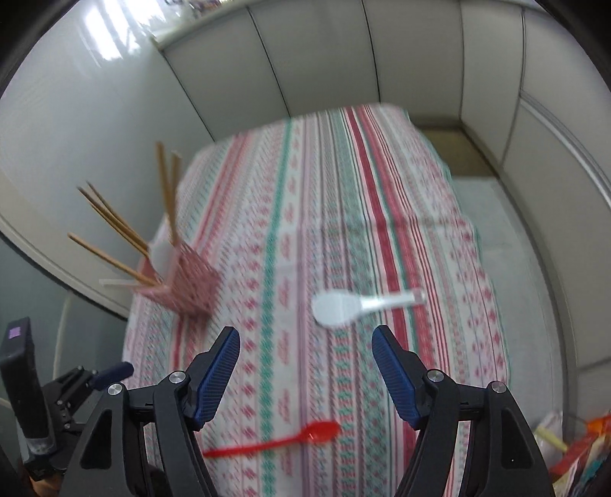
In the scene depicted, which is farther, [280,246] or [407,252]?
[280,246]

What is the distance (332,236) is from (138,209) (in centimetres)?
62.4

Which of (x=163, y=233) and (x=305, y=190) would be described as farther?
(x=163, y=233)

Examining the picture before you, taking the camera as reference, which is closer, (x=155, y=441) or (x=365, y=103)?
(x=155, y=441)

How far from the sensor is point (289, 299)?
301 mm

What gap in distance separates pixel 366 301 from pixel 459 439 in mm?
209

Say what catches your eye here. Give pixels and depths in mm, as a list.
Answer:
- white rice paddle (336,306): 279 mm
- red spoon (320,432): 216 mm

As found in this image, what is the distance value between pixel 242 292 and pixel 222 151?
44.1 cm

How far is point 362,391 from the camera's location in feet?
0.75

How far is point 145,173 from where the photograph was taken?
0.59m

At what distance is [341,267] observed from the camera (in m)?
0.30

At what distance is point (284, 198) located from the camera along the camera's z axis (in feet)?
1.31

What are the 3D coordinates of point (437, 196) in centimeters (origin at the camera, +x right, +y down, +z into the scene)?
(20.5, -11.5, 31.9)

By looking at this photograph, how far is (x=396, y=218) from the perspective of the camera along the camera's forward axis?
1.025 ft

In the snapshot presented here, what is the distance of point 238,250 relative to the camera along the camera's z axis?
359 millimetres

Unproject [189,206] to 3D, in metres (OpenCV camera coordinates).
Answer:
(-0.263, -0.141, 0.469)

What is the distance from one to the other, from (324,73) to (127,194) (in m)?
0.84

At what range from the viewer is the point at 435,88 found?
0.67m
